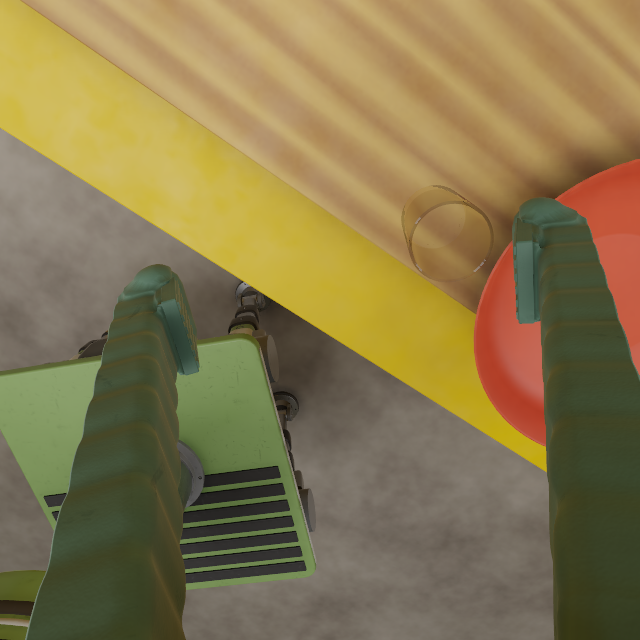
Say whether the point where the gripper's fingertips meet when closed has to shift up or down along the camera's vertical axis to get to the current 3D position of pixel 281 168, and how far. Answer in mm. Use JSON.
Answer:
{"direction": "up", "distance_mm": 105}

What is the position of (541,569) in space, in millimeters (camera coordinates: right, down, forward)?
(758, 854, 1795)

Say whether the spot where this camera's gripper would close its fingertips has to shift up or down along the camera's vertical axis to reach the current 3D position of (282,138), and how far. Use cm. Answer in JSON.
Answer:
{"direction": "up", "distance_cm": 12.6}

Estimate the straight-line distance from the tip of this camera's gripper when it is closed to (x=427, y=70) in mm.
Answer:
247

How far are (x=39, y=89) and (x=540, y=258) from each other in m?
0.474

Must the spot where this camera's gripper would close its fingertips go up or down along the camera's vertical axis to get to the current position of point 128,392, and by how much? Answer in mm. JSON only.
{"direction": "down", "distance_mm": 39}

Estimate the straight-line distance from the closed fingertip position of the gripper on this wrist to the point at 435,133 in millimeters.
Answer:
239

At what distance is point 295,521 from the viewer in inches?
41.42

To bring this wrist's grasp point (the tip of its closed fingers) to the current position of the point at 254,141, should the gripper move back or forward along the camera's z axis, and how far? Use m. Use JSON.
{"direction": "forward", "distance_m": 0.191}

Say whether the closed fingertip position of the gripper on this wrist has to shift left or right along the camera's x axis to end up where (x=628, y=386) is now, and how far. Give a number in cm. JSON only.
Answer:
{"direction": "right", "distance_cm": 4.9}

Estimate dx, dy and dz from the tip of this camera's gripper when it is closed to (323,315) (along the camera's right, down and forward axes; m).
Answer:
(-0.008, 0.015, 0.319)

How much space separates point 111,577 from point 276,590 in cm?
202.8

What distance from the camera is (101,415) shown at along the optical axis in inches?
5.15

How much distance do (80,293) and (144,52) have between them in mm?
1155

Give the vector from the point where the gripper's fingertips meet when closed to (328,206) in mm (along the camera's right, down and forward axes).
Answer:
(-4, -76, 211)

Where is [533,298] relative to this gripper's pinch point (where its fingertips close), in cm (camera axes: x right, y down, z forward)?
(6.6, 1.2, -4.3)

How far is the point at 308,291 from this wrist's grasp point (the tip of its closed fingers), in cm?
30.9

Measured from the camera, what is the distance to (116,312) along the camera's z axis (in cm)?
20.1

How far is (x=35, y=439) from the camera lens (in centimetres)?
98.8

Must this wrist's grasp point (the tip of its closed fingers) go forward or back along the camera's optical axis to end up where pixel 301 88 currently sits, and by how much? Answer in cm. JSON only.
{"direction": "forward", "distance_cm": 17.4}
